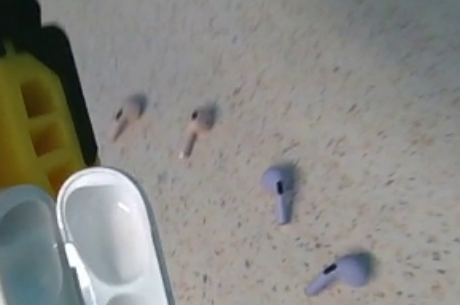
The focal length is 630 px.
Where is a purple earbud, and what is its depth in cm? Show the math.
Pixel: (272, 181)
Edges: (271, 166), (284, 222)
Size in the image = √((284 - 271)² + (222 - 166)²) = 57 px
Physical size ≈ 3.1 cm
Depth = focal length · physical size / size in the image = 630 · 3.1 / 57 = 34.3 cm
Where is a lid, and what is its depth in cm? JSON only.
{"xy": [75, 266], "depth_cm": 14.7}
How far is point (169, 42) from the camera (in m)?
0.435
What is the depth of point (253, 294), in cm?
33.9
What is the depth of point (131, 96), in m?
0.433
